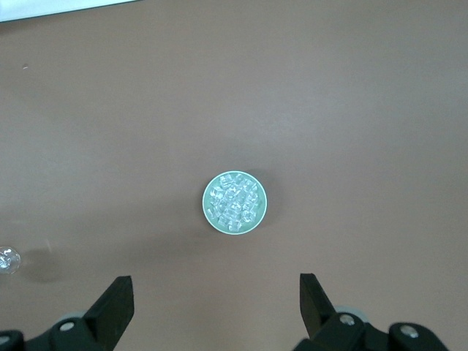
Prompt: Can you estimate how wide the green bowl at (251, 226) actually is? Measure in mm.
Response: Probably around 133 mm.

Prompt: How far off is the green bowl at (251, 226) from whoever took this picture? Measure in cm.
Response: It's 59.2 cm away.

